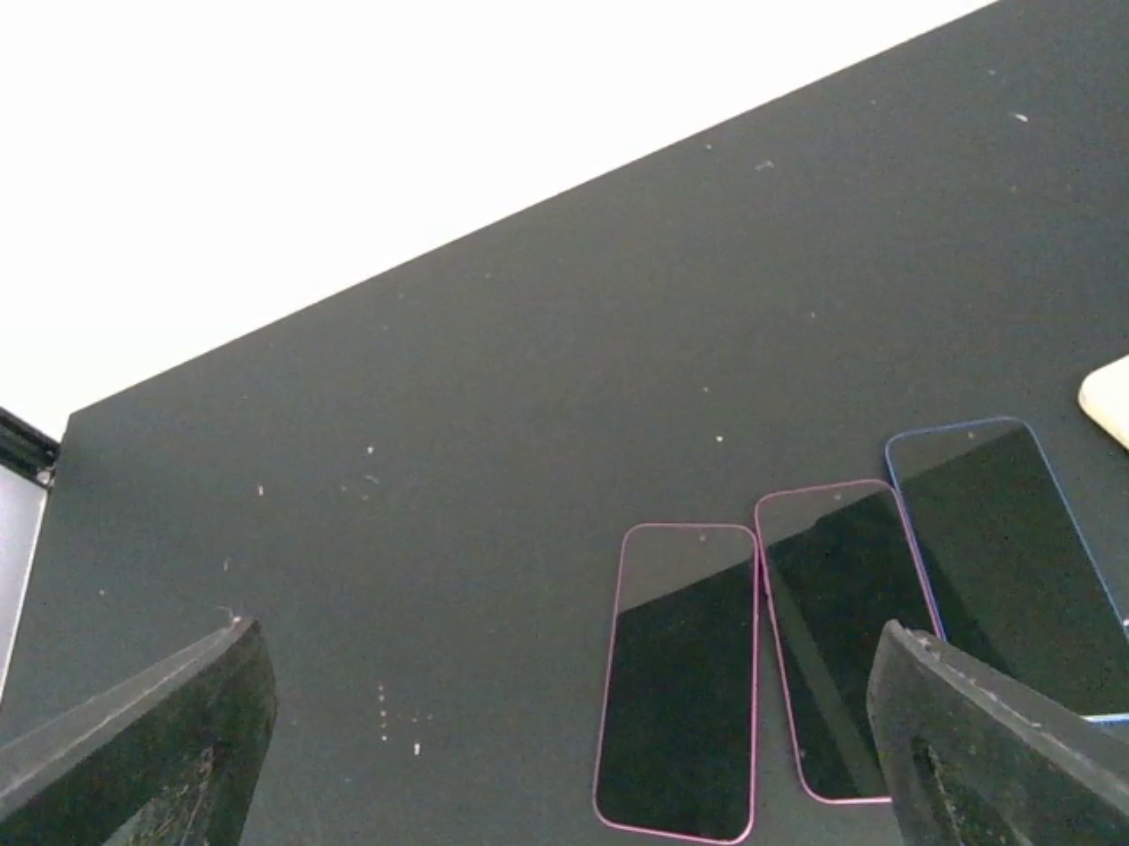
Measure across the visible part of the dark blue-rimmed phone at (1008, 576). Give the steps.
Actual span ≈ 7.5 cm
Opposite edges: (935, 610), (1084, 541)
Apparent span = √((1084 - 935)² + (610 - 541)²) = 164 px
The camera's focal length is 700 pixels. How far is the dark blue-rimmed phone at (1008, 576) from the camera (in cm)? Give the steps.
Distance = focal length · actual span / apparent span = 700 · 7.5 / 164 = 32.0 cm
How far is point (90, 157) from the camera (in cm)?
46.8
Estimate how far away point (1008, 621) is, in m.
0.30
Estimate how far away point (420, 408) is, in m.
0.49
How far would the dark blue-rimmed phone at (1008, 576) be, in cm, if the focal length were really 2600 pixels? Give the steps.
Distance = focal length · actual span / apparent span = 2600 · 7.5 / 164 = 118.9 cm
